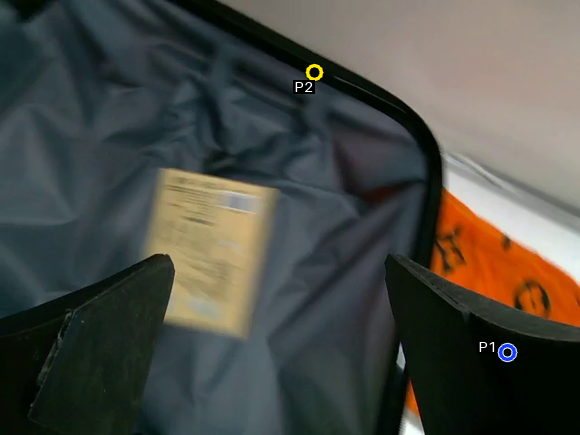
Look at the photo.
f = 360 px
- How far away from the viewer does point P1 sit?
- 6.6 centimetres
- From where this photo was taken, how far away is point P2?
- 36.8 centimetres
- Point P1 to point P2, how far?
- 35.2 centimetres
